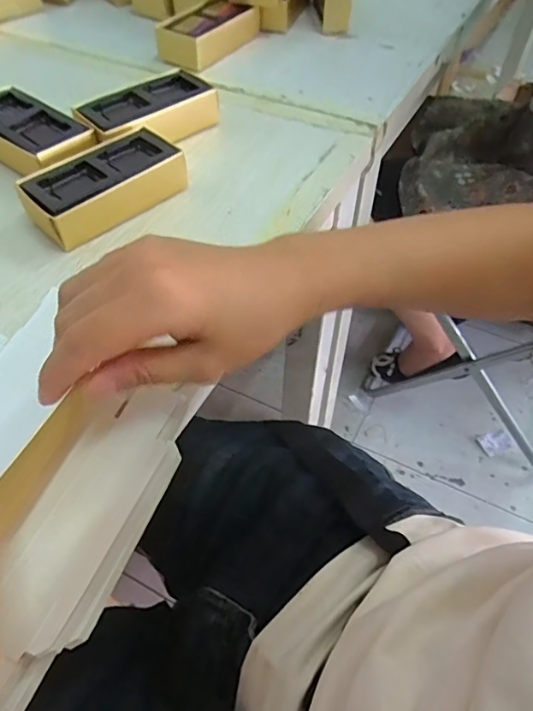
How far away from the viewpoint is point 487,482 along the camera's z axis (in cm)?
102.5

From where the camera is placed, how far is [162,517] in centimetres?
42.2

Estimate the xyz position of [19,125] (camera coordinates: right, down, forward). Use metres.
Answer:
(-0.203, -0.188, 0.431)

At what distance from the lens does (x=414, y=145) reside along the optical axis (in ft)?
2.96

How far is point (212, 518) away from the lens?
1.371ft

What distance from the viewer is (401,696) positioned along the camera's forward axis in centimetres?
23.5

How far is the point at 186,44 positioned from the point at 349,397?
2.594 ft

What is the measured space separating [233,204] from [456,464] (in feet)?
2.76

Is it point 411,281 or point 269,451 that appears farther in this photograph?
point 269,451

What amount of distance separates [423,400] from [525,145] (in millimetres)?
542

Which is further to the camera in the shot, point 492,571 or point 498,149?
point 498,149

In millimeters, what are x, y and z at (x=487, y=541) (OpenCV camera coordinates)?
(155, 131, 349)

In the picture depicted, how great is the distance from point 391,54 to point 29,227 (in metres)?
0.44

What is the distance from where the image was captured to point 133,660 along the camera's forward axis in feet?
1.12

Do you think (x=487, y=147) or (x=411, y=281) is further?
(x=487, y=147)

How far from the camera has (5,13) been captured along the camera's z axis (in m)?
0.64

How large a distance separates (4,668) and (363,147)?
448 mm

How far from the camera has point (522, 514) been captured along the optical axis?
982mm

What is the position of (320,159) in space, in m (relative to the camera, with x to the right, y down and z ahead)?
(0.047, -0.167, 0.447)

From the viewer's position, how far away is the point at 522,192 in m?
0.74

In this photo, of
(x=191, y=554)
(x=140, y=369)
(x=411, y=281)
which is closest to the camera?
(x=140, y=369)

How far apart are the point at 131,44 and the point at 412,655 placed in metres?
0.65

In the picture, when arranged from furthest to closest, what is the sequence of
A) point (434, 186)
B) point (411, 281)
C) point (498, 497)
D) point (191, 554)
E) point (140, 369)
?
point (498, 497) > point (434, 186) > point (191, 554) > point (411, 281) > point (140, 369)
